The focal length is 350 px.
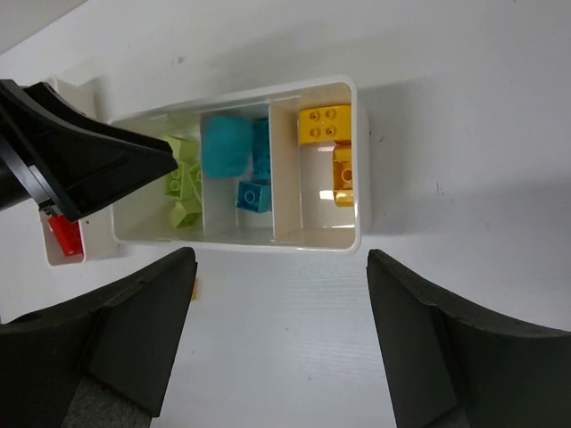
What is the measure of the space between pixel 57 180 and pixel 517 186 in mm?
364

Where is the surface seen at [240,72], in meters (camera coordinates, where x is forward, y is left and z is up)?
(0.419, 0.064, 0.167)

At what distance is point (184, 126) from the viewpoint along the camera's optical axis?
16.03 inches

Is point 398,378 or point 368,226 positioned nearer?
point 398,378

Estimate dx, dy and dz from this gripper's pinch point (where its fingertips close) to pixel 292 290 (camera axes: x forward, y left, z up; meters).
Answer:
(0.260, -0.004, -0.073)

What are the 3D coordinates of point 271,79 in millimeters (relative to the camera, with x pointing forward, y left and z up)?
(401, 25, 151)

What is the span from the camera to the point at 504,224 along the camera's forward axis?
0.308m

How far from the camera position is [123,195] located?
0.268 m

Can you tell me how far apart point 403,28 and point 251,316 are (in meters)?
0.360

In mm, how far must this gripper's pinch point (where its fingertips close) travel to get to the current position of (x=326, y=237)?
187

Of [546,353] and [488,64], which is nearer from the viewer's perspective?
[546,353]

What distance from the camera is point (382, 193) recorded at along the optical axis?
354 millimetres

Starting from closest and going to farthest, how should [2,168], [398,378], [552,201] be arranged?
[398,378] < [2,168] < [552,201]

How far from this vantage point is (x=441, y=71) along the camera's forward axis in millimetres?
322

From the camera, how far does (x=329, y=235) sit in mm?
343

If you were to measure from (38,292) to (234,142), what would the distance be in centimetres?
55.3

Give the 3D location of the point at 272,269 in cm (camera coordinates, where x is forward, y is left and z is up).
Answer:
(41.8, 2.5, -6.9)

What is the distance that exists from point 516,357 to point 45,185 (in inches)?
10.96

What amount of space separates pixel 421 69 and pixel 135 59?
394 mm

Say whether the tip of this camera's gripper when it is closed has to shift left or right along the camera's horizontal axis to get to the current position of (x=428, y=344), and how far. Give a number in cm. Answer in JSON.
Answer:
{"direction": "right", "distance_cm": 3.8}

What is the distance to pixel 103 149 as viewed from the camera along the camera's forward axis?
0.256m

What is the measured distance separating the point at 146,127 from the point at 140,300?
0.362m

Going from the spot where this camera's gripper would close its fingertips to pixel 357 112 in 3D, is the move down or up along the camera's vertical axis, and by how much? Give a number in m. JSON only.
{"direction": "up", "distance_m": 0.095}

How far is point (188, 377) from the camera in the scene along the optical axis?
1.617 feet

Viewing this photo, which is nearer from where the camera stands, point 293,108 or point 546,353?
point 546,353

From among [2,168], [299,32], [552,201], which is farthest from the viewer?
[299,32]

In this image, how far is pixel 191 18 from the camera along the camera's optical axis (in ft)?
1.465
